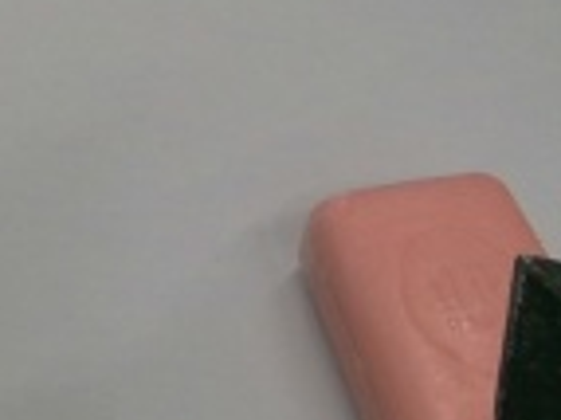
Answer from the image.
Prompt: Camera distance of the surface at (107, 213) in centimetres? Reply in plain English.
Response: Around 23.2 centimetres.

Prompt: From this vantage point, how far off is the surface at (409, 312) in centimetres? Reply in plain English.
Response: Looks like 19.3 centimetres.

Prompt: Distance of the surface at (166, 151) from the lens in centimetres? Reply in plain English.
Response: 25.0 centimetres.

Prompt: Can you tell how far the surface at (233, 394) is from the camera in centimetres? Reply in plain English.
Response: It's about 20.4 centimetres away.

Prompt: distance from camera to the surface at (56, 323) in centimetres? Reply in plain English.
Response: Somewhere near 20.8 centimetres.

